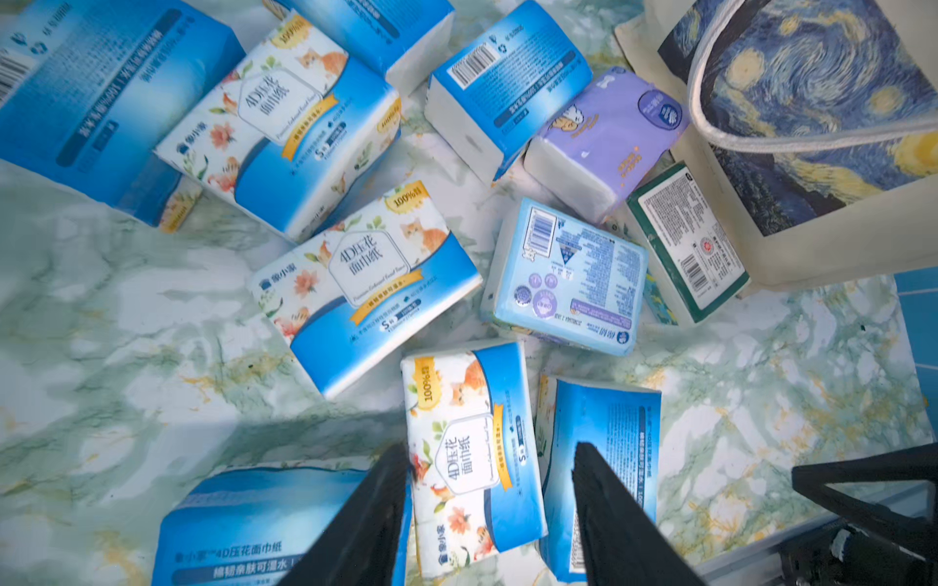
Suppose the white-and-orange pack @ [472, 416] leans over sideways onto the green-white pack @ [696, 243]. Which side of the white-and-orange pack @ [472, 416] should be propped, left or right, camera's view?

right

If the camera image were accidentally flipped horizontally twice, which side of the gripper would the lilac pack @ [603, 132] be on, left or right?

right

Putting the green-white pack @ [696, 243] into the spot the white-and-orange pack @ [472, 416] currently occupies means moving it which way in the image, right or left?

left

